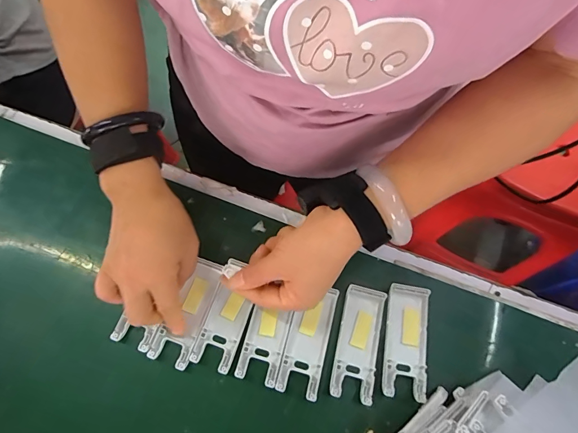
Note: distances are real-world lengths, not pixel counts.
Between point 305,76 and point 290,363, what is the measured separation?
0.26m

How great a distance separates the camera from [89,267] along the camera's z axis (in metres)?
0.39

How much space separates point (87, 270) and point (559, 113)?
43.7 cm

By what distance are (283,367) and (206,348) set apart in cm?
7.7

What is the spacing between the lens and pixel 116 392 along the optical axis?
1.161 feet

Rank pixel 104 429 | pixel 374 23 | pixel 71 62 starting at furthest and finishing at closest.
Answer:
pixel 104 429 > pixel 71 62 > pixel 374 23

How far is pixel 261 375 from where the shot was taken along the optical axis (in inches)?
14.32

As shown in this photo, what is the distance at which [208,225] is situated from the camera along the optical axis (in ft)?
1.36

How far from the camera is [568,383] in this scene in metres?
0.32

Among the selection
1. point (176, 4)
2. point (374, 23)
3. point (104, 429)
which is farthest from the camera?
point (104, 429)

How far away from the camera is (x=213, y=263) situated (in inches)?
15.52

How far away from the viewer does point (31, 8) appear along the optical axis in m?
0.62

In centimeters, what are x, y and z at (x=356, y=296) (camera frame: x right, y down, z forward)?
(6.9, 8.3, 39.5)

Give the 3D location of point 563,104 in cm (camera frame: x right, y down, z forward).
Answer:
(18.8, -7.8, 27.2)

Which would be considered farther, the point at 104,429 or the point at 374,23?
the point at 104,429

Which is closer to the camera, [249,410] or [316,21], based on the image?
[316,21]

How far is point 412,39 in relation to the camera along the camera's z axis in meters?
0.20

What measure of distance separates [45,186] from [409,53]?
16.31 inches

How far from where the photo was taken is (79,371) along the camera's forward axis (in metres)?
0.35

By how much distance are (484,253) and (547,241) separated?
0.42 metres

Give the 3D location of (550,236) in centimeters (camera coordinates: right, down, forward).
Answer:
(58.2, 4.5, 88.4)

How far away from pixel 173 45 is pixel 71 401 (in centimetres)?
36.3

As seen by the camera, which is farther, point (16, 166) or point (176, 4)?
point (16, 166)
